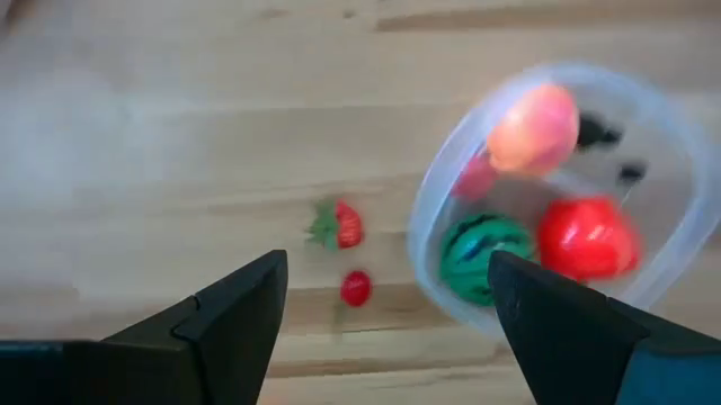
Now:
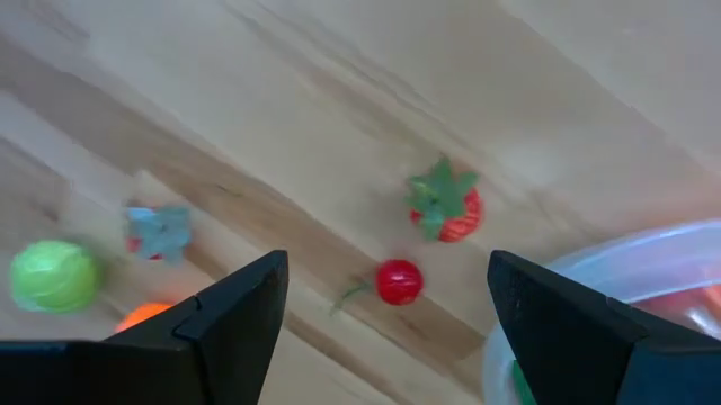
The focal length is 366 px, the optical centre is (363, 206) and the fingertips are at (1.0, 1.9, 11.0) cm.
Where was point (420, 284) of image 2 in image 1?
[367, 279]
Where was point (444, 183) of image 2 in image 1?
[324, 216]
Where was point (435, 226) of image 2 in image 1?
[334, 242]
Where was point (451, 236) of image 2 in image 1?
[348, 241]
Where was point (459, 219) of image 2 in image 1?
[343, 229]
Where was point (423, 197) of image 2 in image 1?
[320, 232]
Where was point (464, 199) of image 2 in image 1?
[337, 217]
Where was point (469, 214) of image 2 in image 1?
[347, 222]
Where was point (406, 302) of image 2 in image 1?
[368, 297]
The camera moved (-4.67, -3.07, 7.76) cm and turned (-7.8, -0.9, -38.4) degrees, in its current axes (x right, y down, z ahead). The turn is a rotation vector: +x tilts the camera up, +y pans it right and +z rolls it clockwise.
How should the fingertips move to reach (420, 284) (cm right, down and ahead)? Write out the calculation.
In image 1: (367, 279)
Lens distortion: small
With the camera's turn undone = (367, 279) rotated by (7.8, 0.9, 38.4) degrees = (343, 221)
Disparity in x = 343 − 420 = -77 px
Pixels from centre = 343 − 363 = -20 px
Depth = (focal length × move right − pixels from centre × move ahead) / disparity = (366 × (-4.67) − (-20) × 7.76) / (-77) = (-1709.22 − (-155.2)) / (-77) = -1554.02 / (-77) = 20.2 cm
Right of the camera = (x − centre x) × depth / focal length = (420 − 363) × 20.2 / 366 = 3.1 cm
Down from the camera = (y − centre y) × depth / focal length = (284 − 206) × 20.2 / 366 = 4.3 cm
Offset = (right, down, depth) − fingertips = (3.1, 4.3, 20.2) − (1.0, 1.9, 11.0) = (2.1, 2.4, 9.2) cm
Would closing now pinch that exact spot? no
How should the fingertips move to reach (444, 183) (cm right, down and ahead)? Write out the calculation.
In image 1: (324, 216)
Lens distortion: small
With the camera's turn undone = (324, 216) rotated by (7.8, 0.9, 38.4) degrees = (347, 145)
Disparity in x = 347 − 444 = -97 px
Pixels from centre = 347 − 363 = -16 px
Depth = (focal length × move right − pixels from centre × move ahead) / disparity = (366 × (-4.67) − (-16) × 7.76) / (-97) = (-1709.22 − (-124.16)) / (-97) = -1585.06 / (-97) = 16.3 cm
Right of the camera = (x − centre x) × depth / focal length = (444 − 363) × 16.3 / 366 = 3.6 cm
Down from the camera = (y − centre y) × depth / focal length = (183 − 206) × 16.3 / 366 = -1.0 cm
Offset = (right, down, depth) − fingertips = (3.6, -1.0, 16.3) − (1.0, 1.9, 11.0) = (2.6, -2.9, 5.3) cm
Would closing now pinch that exact spot? no
